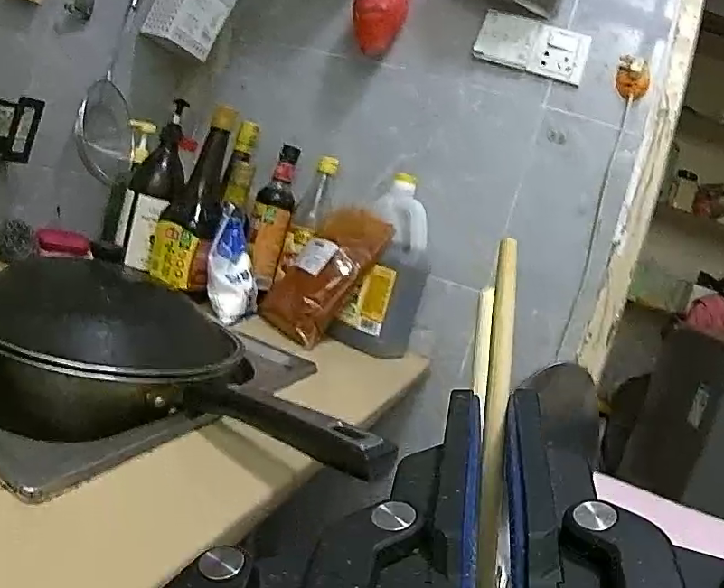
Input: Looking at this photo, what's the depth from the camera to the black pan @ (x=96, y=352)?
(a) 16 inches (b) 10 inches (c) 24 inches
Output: a
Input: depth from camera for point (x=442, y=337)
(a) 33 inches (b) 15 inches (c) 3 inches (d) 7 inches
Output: a
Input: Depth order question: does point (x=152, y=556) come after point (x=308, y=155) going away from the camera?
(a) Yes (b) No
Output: b
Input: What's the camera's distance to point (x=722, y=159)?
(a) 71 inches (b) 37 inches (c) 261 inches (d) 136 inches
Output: a
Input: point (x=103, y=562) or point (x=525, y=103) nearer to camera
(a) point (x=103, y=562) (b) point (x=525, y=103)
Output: a
